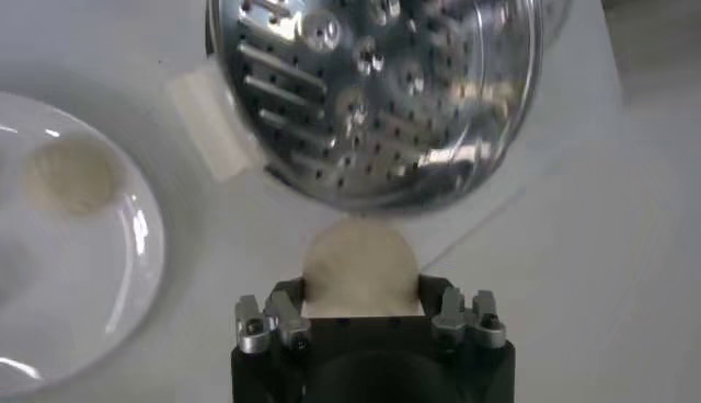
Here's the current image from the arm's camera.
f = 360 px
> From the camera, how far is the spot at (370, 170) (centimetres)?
Roughly 38.0 centimetres.
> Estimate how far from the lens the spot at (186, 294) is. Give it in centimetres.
That's 46.4 centimetres.
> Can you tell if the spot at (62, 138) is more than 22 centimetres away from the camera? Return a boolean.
True
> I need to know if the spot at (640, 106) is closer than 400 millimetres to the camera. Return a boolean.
False
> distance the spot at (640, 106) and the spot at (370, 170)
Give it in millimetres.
I'd say 704 millimetres.
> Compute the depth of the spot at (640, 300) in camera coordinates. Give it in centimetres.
Maybe 84.2 centimetres.
